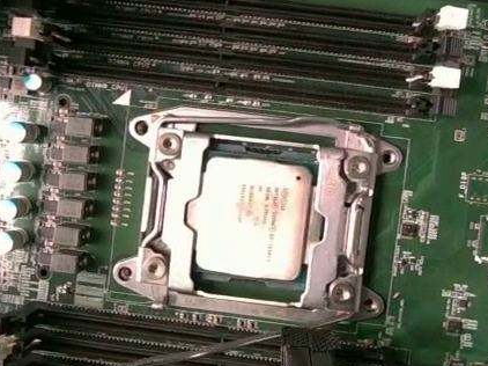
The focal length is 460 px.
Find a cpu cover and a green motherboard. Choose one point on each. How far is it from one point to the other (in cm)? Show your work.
Cpu cover: pixel (341, 216), depth ≈ 16.6 cm
Green motherboard: pixel (482, 159), depth ≈ 17.1 cm
Gap across the image ≈ 5.8 cm
Depth gap = 17.1 − 16.6 = 0.5 cm
Straight-line distance = √(gap across the image² + depth gap²) = √(5.8² + 0.5²) = 5.8 cm
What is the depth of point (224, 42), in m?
0.172
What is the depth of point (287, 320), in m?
0.168
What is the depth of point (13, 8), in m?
0.176
